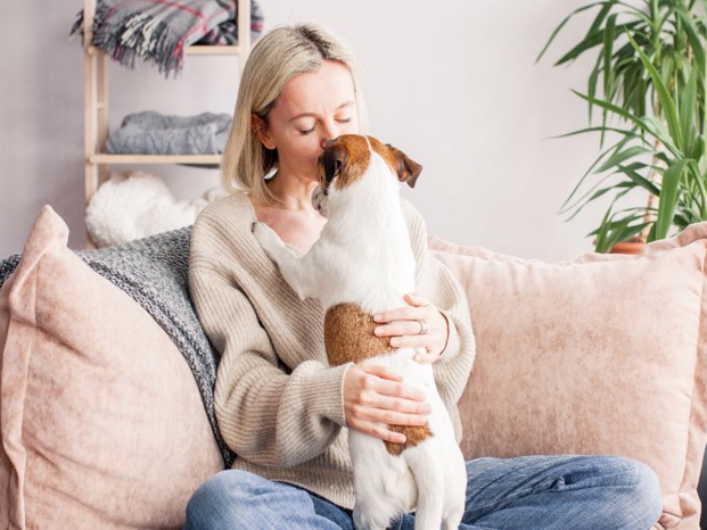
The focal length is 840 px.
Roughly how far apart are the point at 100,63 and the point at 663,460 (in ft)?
8.67

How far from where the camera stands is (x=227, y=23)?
10.2ft

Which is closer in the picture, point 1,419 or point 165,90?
point 1,419

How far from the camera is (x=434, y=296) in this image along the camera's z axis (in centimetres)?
173

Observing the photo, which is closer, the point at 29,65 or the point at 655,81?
the point at 655,81

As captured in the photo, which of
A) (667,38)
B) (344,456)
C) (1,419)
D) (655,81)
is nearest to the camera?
(1,419)

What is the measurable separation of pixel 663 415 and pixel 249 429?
79 centimetres

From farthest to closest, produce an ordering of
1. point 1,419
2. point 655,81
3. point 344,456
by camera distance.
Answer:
point 655,81 → point 344,456 → point 1,419

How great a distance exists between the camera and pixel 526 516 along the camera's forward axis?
1.39 metres

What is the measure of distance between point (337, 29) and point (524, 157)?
91cm

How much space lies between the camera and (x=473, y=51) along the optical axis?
3.37 metres

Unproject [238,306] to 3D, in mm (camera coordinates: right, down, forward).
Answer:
(-213, 77, 1556)

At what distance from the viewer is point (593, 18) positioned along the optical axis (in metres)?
3.29

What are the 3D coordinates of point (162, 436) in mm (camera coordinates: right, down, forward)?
(-303, 271, 1327)

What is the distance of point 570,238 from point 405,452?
2.38 m

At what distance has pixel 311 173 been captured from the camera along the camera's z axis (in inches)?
65.7

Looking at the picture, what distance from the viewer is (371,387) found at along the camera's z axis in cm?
128

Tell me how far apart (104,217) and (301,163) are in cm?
164

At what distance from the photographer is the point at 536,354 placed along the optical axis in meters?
1.68

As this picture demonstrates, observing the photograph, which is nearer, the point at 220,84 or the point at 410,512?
the point at 410,512

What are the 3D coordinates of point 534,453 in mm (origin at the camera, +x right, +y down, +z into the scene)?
(354, 368, 1652)

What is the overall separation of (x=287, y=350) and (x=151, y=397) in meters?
0.32

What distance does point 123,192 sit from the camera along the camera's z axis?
3.14 m
